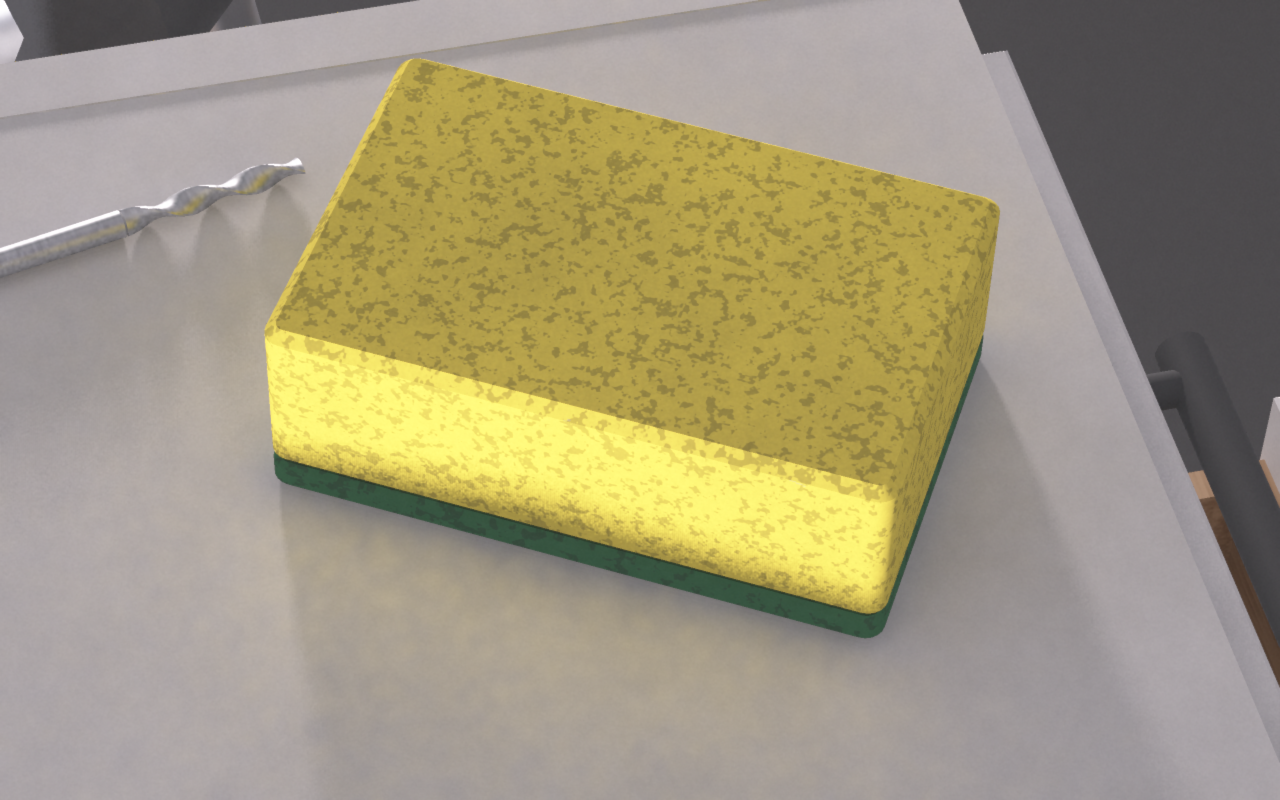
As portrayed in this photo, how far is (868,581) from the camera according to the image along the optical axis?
0.674m

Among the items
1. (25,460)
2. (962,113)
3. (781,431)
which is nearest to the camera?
(781,431)

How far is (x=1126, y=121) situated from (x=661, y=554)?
183.7 centimetres

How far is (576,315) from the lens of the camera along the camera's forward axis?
681 mm

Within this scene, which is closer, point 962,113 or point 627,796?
point 627,796

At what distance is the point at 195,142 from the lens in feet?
2.495

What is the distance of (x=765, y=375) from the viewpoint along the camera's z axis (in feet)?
2.208

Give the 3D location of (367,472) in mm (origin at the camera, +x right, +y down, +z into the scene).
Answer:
(-47, 13, 696)

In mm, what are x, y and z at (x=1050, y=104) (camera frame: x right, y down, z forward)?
(256, -184, 2496)

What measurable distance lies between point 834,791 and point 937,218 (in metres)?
0.103

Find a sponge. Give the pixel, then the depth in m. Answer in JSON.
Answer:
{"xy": [633, 344], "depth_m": 0.677}

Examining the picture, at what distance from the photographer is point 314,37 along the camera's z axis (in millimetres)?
779

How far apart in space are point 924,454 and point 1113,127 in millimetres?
1829

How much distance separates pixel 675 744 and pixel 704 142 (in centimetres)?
10.9

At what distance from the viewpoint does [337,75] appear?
2.536 feet

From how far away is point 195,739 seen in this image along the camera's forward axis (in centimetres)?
67.1

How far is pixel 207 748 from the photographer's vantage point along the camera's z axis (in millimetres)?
670
